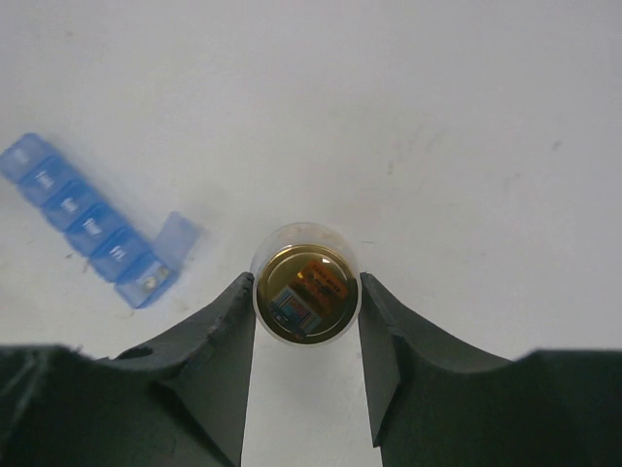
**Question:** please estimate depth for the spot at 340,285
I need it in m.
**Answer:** Looks like 0.135 m.

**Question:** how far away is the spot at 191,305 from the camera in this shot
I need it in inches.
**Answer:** The spot at 191,305 sits about 11.9 in away.

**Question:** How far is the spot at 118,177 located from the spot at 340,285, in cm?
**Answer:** It's about 26.5 cm.

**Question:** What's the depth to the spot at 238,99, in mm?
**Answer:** 338 mm or so.

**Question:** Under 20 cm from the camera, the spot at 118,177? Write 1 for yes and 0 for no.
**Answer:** 0

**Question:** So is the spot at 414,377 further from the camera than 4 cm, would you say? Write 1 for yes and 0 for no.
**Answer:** 1

